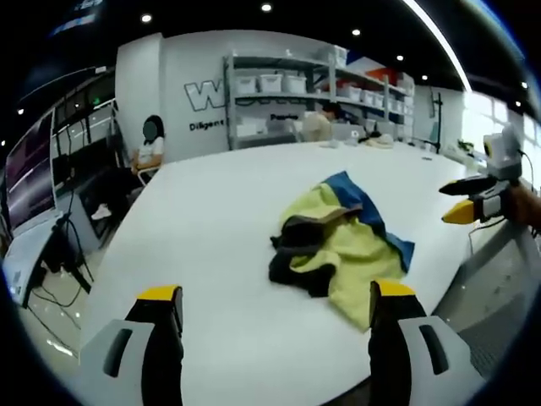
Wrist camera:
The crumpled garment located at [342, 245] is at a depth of 274 mm.
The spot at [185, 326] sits 168 mm from the camera.
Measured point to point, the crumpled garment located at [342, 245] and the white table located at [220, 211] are 289 mm apart.
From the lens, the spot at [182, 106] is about 2076 mm away.
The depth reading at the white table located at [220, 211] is 422 mm.
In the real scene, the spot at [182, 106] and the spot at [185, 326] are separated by 2729 mm, point to point.
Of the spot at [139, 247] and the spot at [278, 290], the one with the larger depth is the spot at [139, 247].
